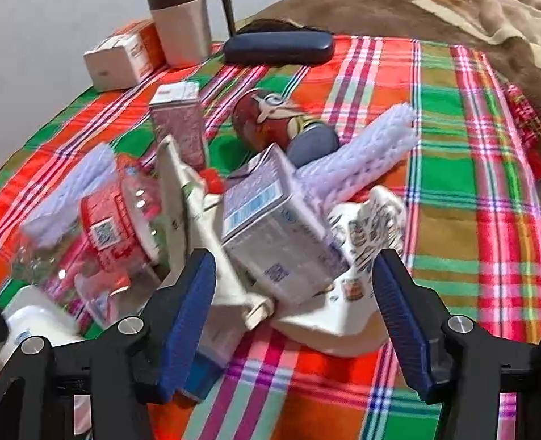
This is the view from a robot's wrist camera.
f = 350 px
**Tell me whether the spot at pixel (375, 423) is closer to the camera than the spot at pixel (116, 350).**
No.

**how far is it the spot at pixel (57, 79) to the spot at pixel (217, 291)
Answer in a sentence.**
From the spot at pixel (57, 79) to the spot at pixel (217, 291) it is 102.2 centimetres.

**Depth check: is the spot at pixel (57, 79) in front of the spot at pixel (240, 209) from the camera's point of view?**
No.

**Give me the direct distance from the spot at pixel (116, 350) to the spot at pixel (375, 423). Answer in a sentence.**
The straight-line distance between the spot at pixel (116, 350) and the spot at pixel (375, 423) is 13.1 centimetres.

